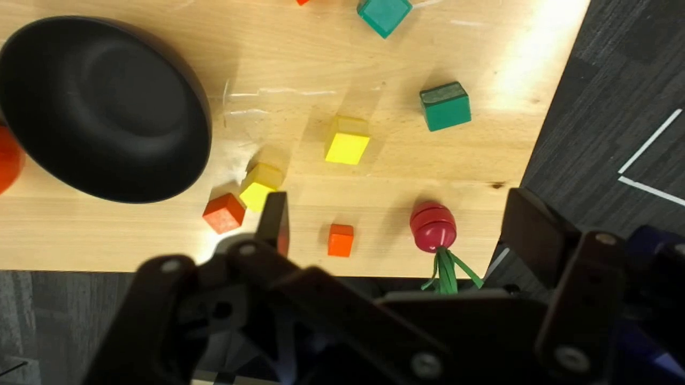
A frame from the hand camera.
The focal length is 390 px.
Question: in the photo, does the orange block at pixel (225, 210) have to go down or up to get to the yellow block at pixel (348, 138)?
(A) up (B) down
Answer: (A)

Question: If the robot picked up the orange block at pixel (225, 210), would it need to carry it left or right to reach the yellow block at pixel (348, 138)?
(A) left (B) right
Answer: (B)

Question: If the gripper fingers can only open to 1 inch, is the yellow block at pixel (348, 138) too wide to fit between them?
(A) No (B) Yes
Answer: (B)

